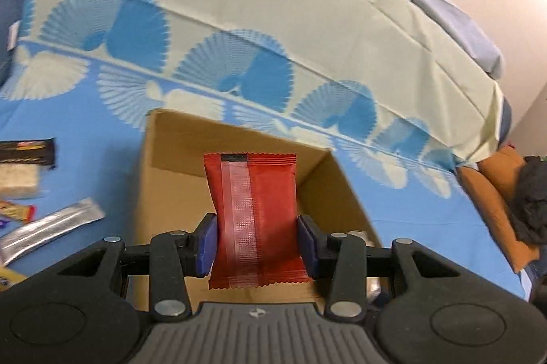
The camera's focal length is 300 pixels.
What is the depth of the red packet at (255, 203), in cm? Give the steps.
Actual span ~ 7.2 cm
Opposite edges: (253, 153), (259, 285)
Span in pixels = sqrt((259 - 253)**2 + (285 - 153)**2) = 132 px
Distance from the camera = focal length * actual span / span in pixels = 300 * 7.2 / 132 = 16.4 cm
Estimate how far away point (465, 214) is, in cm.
86.9
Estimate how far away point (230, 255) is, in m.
0.145
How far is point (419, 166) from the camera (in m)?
0.952
